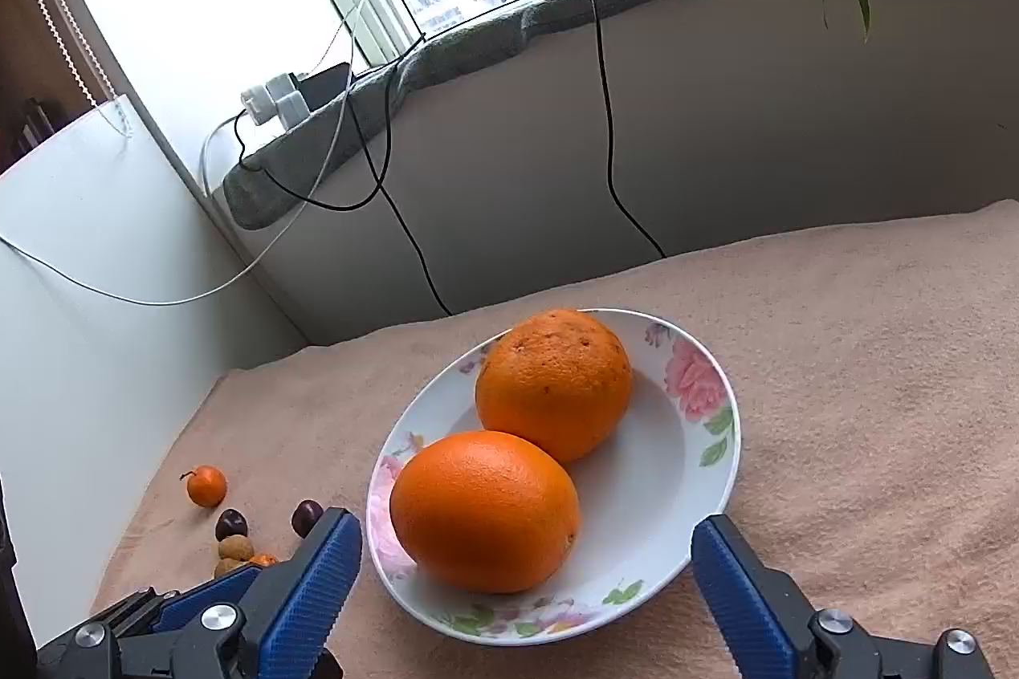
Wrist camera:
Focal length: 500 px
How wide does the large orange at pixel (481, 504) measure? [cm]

7.0 centimetres.

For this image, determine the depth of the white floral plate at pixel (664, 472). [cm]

20.1 centimetres.

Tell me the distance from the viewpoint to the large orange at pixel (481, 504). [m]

0.167 metres.

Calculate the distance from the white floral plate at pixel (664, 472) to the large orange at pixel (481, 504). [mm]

82 millimetres.

